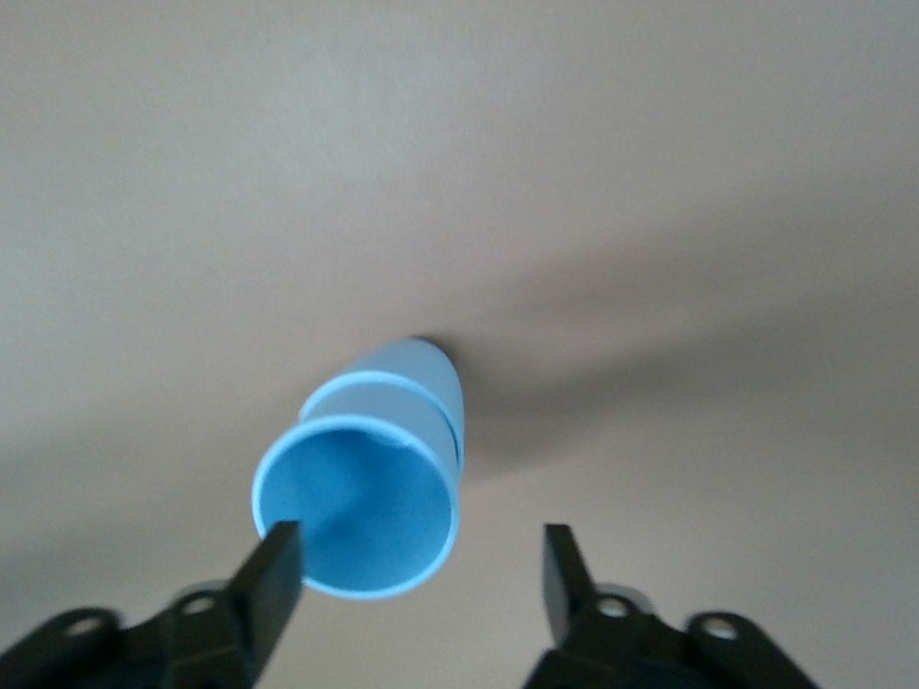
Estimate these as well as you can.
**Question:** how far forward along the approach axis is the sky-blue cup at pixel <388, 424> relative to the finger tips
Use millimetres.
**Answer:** roughly 34mm

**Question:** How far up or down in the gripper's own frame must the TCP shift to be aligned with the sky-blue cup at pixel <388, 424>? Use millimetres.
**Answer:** 29mm up

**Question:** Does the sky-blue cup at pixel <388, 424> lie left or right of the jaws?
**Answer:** left

